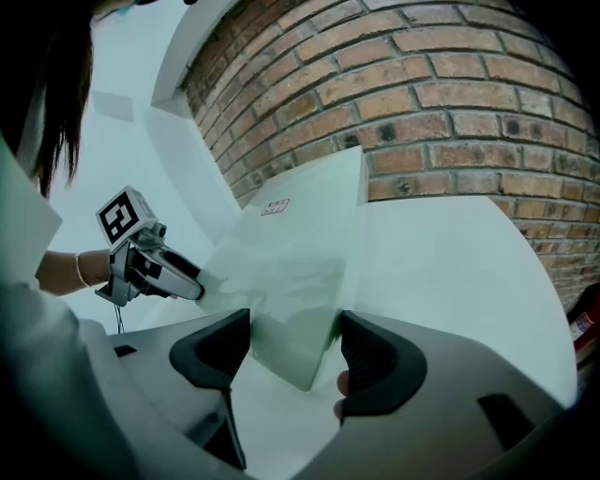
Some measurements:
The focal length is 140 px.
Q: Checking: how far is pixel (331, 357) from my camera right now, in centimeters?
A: around 8.5 centimeters
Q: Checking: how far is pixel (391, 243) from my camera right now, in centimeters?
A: around 22.6 centimeters
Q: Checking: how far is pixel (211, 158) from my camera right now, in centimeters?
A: around 47.9 centimeters
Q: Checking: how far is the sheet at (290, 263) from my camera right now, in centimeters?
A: around 11.8 centimeters
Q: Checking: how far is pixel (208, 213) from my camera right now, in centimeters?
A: around 50.1 centimeters
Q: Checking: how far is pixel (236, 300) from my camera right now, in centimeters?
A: around 12.5 centimeters
